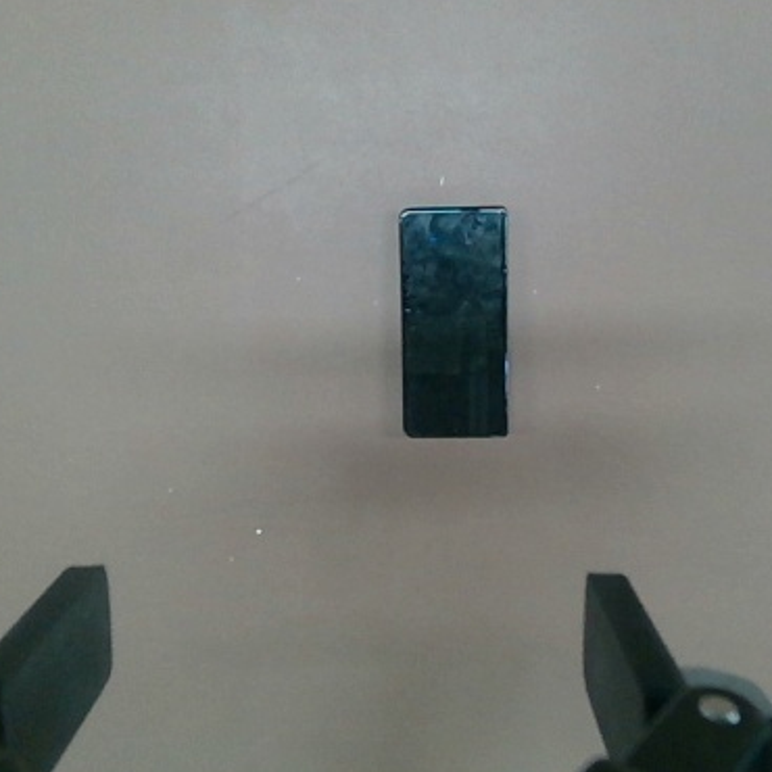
required lateral move for the phone located at (451, 247):
Right.
vertical aim offset for the phone located at (451, 247), gripper frame:
4.9 cm up.
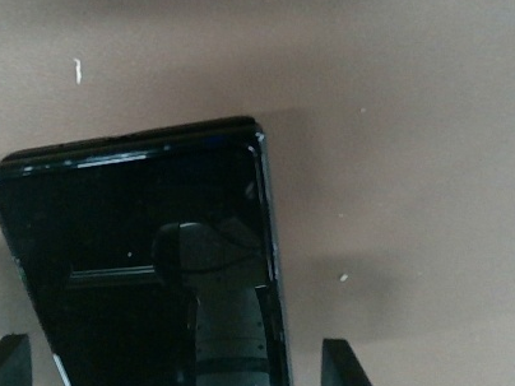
vertical aim offset for the phone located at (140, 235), gripper frame:
4.6 cm up.
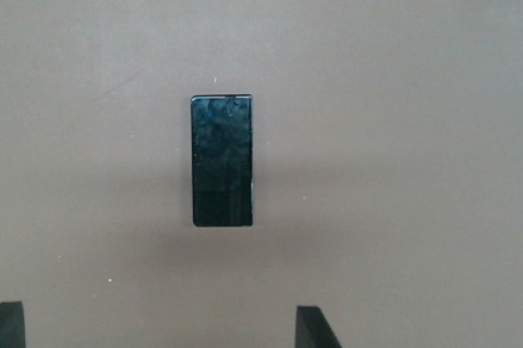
vertical aim offset for the phone located at (222, 117), gripper frame:
5.2 cm up.
